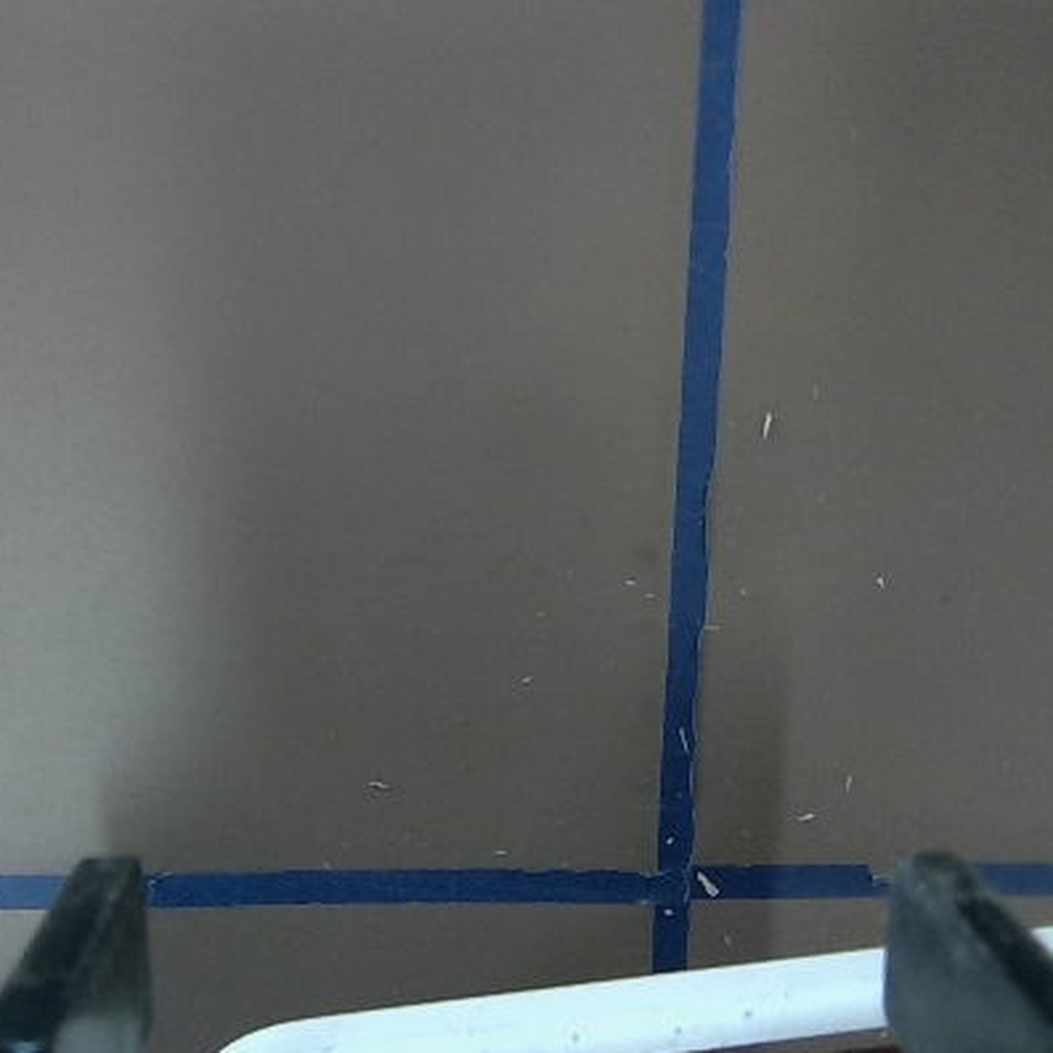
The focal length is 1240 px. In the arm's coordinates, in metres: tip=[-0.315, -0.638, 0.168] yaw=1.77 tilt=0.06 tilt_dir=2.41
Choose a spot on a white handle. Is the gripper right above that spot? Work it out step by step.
White handle: pixel (672, 1043)
Spot straight below the gripper: (453, 607)
Error right in the image: about 0.025 m
Error up in the image: about -0.037 m
Image right, in the arm's axes = (cos(yaw), sin(yaw)) = (cos(1.77), sin(1.77)) = (-0.198, 0.980)
Image up, in the arm's axes = (-sin(yaw), cos(yaw)) = (-0.980, -0.198)
Move = error right * image right + error up * image up = 0.025 * (-0.198, 0.980) + (-0.037) * (-0.980, -0.198) = (0.031, 0.032) m
New position = tip + move = (-0.315, -0.638) + (0.031, 0.032) = (-0.284, -0.606) m
Distance to move = sqrt(0.031^2 + 0.032^2) = 0.045 m
Lined up (within 0.02 m)? 0.045 >= 0.02, so no
